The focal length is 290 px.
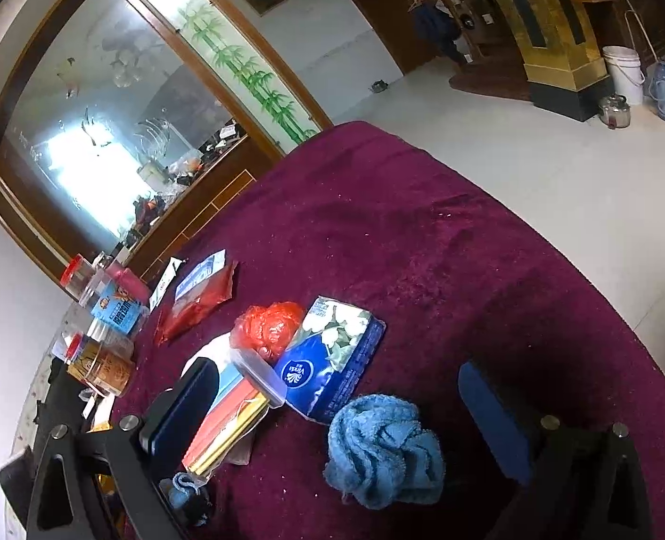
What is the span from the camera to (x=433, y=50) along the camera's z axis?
3280mm

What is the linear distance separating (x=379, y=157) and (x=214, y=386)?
13.15 inches

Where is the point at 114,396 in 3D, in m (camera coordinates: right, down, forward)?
(-0.443, 0.253, 0.421)

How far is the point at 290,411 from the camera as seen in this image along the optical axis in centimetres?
18.2

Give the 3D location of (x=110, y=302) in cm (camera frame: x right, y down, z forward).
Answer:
(-47.8, 6.8, 48.8)

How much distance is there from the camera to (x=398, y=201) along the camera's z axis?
259mm

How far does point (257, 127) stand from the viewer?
1.050 m

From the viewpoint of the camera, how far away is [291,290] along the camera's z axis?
0.915ft

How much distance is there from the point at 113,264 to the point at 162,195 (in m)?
0.692

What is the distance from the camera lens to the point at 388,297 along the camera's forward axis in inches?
7.81

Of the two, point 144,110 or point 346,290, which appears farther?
point 144,110

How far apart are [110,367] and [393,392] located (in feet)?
1.649

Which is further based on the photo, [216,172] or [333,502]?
[216,172]

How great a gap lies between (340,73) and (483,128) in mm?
2732

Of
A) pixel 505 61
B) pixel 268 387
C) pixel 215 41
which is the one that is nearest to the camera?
pixel 268 387

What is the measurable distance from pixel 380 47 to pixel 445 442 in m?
4.623

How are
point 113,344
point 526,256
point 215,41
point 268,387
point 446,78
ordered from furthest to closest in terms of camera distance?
point 446,78 → point 215,41 → point 113,344 → point 268,387 → point 526,256

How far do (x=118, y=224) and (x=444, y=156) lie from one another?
198.0 centimetres

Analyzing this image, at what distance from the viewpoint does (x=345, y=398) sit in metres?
0.158

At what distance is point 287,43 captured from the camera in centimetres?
301.3

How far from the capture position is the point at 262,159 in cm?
112.2

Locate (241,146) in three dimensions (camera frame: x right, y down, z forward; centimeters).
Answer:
(-37.1, -50.3, 106.3)

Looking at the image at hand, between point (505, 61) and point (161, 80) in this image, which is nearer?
point (161, 80)
